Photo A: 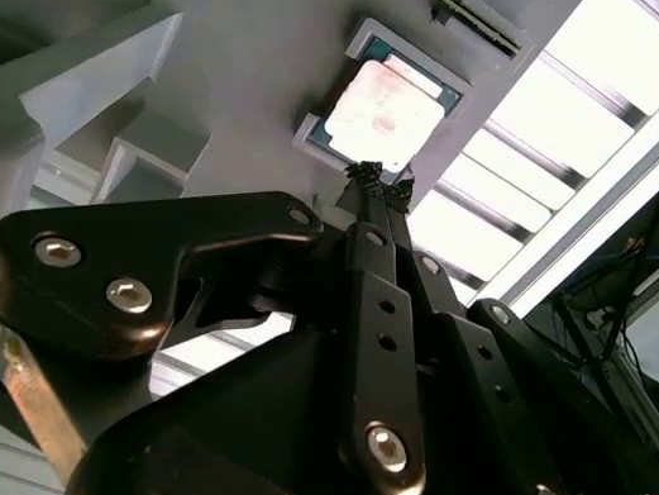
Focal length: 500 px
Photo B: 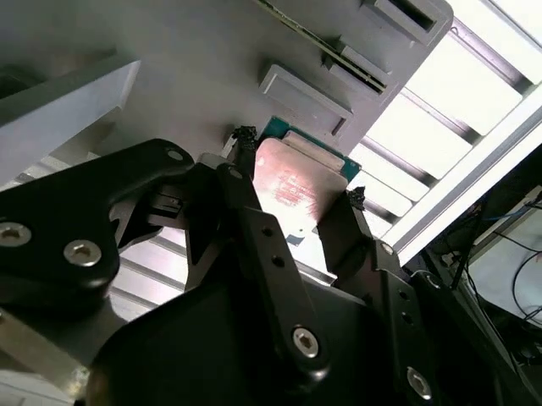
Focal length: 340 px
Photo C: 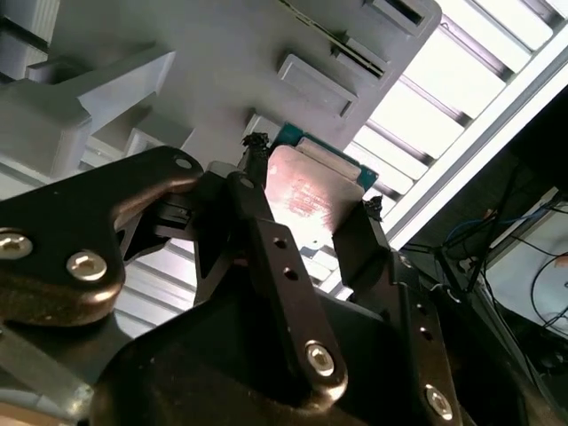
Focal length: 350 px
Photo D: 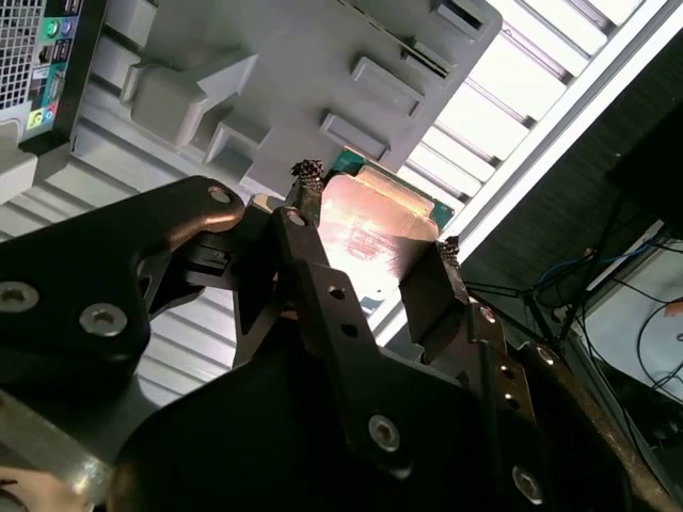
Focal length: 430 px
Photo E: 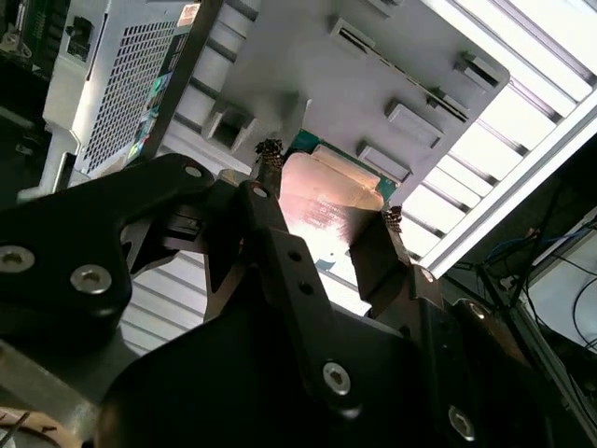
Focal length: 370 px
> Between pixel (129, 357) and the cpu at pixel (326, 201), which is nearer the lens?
Pixel (129, 357) is the nearer one.
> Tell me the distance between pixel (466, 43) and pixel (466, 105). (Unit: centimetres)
About 5.4 centimeters.
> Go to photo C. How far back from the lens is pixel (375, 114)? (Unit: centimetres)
Depth: 26.8 centimeters.
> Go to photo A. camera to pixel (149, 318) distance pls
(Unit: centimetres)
It's 7.2 centimeters away.
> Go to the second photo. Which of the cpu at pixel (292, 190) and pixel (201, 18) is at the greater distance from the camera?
It would be pixel (201, 18).
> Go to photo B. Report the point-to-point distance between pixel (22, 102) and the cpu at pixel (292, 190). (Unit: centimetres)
Around 10.5 centimeters, point to point.
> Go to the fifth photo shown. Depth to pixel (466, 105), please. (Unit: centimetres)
I'd say 34.2 centimeters.
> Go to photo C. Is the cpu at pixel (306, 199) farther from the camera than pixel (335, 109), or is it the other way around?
Pixel (335, 109) is farther.
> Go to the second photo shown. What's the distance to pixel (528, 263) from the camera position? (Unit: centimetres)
Approximately 119.8 centimeters.
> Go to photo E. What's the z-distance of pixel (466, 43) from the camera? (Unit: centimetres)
About 31.6 centimeters.
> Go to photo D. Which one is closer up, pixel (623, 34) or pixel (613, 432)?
Pretty sure it's pixel (613, 432).
